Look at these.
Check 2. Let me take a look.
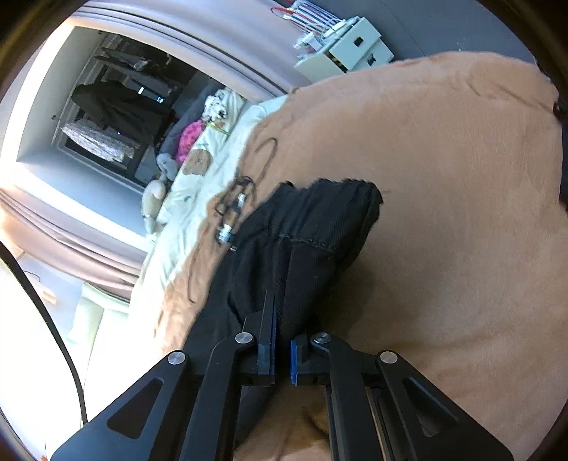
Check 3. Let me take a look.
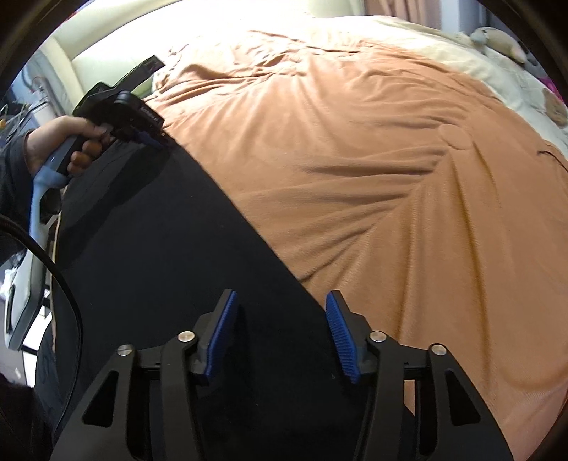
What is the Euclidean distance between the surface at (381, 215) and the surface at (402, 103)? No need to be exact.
22 centimeters
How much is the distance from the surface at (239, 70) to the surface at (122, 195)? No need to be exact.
43 centimeters
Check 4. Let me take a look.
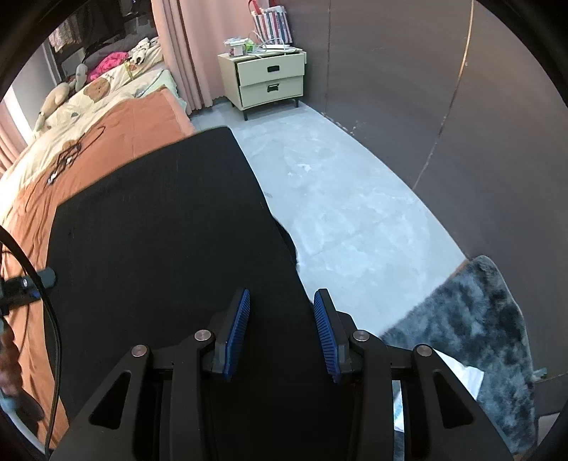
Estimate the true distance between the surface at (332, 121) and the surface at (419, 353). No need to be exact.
133 centimeters
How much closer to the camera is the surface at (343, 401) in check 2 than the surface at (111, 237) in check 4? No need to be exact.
13 centimeters
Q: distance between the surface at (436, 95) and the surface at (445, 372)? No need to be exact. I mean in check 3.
42 centimeters
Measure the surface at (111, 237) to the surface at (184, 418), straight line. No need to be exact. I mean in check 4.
21 centimeters
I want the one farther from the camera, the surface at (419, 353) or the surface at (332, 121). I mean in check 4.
the surface at (332, 121)
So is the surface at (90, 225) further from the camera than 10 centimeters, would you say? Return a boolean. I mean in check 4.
true
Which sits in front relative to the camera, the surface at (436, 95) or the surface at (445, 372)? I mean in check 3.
the surface at (445, 372)
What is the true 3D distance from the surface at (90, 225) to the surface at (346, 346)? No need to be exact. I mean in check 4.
28 centimeters
